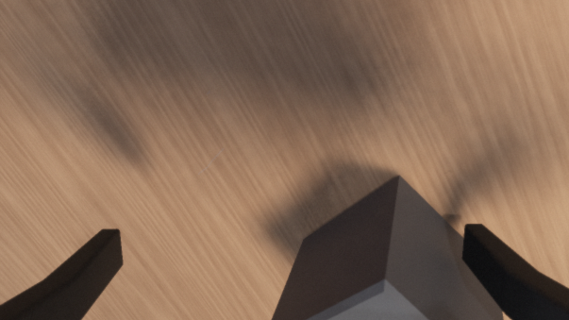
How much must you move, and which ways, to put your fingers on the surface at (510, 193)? right by 6.0 centimetres, up by 1.2 centimetres, forward by 0.6 centimetres
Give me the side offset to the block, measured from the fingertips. right by 1.9 centimetres
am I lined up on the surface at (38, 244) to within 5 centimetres no
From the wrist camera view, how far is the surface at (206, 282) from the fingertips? 7.7 centimetres
